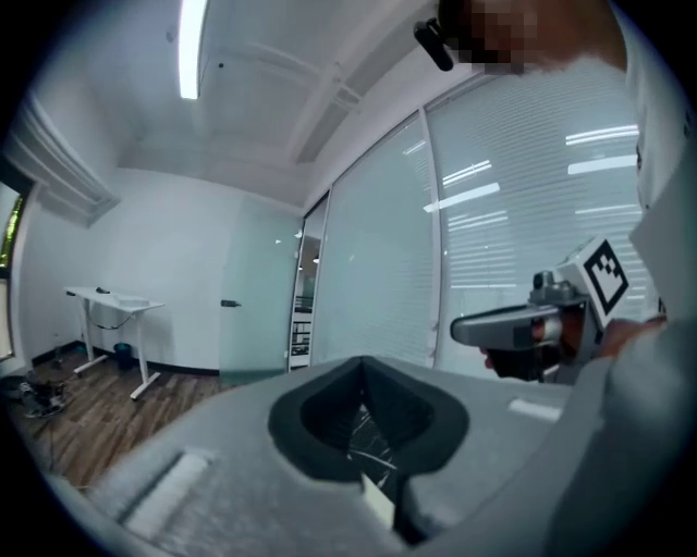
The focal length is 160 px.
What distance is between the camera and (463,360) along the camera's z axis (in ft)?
1.483

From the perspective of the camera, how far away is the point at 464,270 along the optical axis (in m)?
0.507

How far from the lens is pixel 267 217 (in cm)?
197.0

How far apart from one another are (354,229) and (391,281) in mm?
503

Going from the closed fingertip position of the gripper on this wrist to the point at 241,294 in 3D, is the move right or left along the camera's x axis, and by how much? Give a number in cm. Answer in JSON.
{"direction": "left", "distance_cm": 135.4}

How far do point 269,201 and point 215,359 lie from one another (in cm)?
221.4

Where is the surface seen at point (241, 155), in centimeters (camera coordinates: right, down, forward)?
(-170.3, -185.6, 187.6)

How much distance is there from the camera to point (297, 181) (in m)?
2.401

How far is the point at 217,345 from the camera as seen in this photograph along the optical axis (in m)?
1.599

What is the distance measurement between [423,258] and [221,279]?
84.30 inches

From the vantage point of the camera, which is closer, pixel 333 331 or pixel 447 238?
pixel 447 238

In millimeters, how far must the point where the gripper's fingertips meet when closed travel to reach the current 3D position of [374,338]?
743

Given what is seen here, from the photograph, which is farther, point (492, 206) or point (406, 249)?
point (406, 249)

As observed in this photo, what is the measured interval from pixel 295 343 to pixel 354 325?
1.889m

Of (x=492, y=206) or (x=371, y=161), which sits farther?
(x=371, y=161)

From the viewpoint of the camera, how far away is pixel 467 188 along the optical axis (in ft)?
1.671

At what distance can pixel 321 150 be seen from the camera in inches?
84.69

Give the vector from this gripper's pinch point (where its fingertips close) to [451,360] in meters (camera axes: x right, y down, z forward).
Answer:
(0.332, 0.239, 0.373)

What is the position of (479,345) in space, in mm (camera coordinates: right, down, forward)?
(116, 63, 123)

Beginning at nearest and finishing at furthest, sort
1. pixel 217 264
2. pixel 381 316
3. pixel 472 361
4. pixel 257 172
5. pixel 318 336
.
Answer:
pixel 472 361
pixel 381 316
pixel 318 336
pixel 217 264
pixel 257 172

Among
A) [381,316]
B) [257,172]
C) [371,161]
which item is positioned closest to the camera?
[381,316]

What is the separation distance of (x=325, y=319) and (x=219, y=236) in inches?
67.69

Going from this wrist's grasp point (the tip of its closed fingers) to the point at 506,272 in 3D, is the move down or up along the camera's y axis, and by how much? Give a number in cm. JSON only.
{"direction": "up", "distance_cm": 6.5}

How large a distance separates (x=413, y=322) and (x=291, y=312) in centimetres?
190.0

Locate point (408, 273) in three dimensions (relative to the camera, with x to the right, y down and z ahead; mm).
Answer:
(240, -12, 686)

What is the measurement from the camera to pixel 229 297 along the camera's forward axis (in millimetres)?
1665

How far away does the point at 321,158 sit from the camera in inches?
80.50
